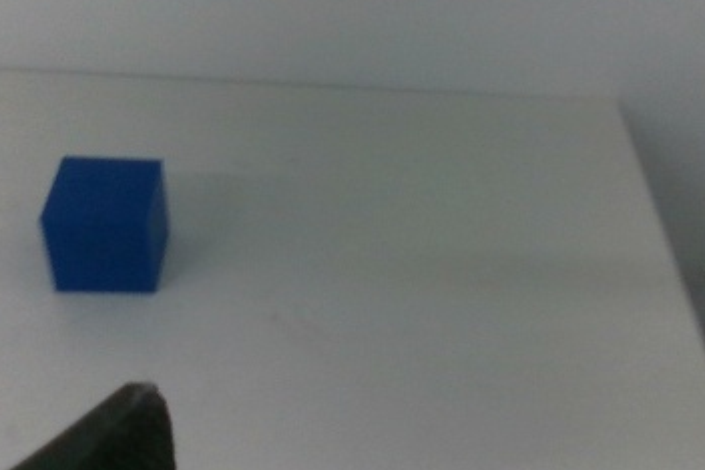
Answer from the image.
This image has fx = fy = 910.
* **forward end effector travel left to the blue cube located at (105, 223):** 318 mm.
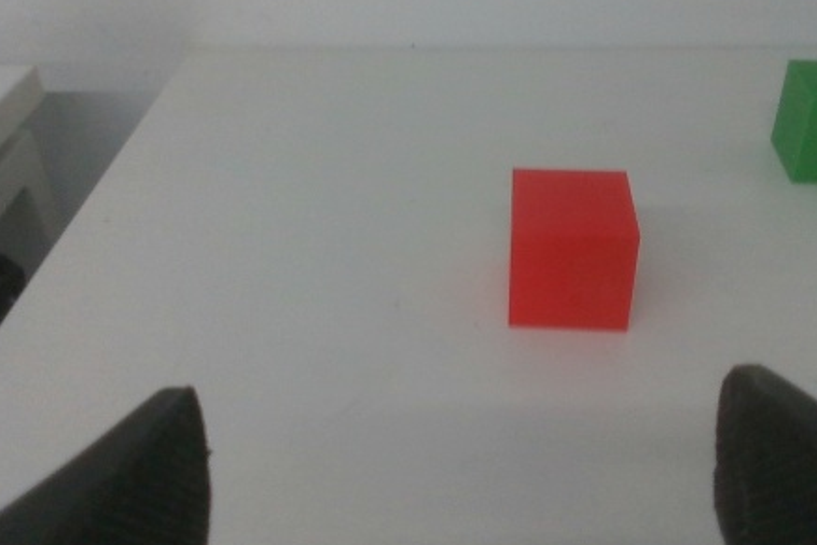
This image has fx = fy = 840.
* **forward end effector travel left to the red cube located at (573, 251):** 218 mm.
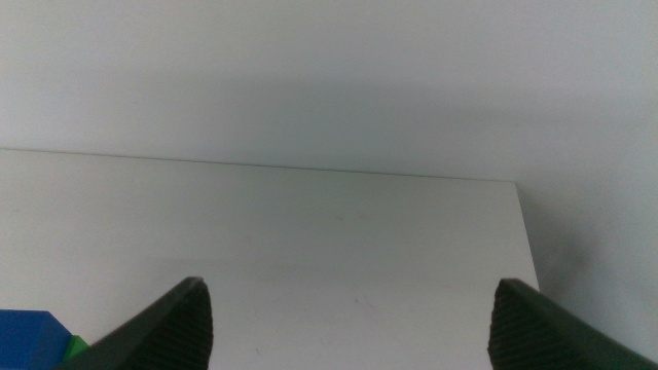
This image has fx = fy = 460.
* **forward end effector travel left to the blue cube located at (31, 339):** 220 mm.
